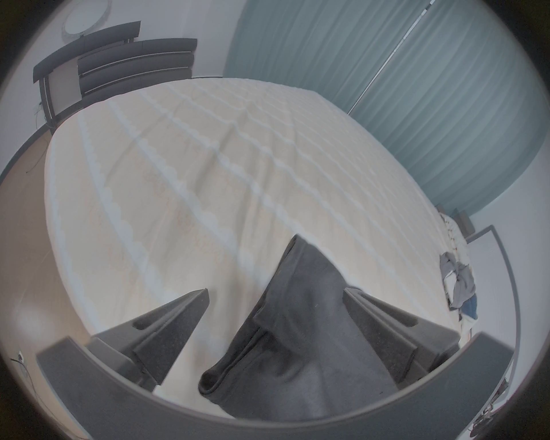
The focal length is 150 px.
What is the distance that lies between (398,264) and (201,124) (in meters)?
0.47

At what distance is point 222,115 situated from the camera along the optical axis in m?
0.26

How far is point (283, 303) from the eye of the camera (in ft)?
0.43

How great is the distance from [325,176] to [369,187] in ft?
0.52

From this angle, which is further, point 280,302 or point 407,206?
point 407,206

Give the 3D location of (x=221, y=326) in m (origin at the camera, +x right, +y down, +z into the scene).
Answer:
(-0.045, 0.090, 0.105)

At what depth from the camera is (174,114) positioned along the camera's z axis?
0.689 feet

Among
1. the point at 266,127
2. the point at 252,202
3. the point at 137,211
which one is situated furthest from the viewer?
the point at 266,127

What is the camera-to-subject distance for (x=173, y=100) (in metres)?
0.23

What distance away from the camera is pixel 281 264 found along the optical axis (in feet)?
0.51

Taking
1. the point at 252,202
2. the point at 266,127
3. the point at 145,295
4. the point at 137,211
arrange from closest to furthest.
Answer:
1. the point at 145,295
2. the point at 137,211
3. the point at 252,202
4. the point at 266,127

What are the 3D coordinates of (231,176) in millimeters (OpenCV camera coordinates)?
(-56, -57, 187)

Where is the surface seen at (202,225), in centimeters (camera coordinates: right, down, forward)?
(-7.3, 0.5, 14.2)

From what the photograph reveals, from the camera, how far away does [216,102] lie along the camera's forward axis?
0.915 feet

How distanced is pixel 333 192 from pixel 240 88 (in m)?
0.45

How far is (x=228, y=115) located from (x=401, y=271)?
480 millimetres

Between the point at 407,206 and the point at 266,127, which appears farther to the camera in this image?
the point at 407,206

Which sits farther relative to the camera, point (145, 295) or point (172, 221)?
point (172, 221)

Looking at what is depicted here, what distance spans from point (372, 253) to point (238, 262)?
0.22m

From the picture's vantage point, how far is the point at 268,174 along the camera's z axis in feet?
0.71

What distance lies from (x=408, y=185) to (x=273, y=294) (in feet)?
2.96

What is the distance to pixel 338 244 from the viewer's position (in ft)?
0.67

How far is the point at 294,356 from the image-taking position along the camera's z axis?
0.10 metres
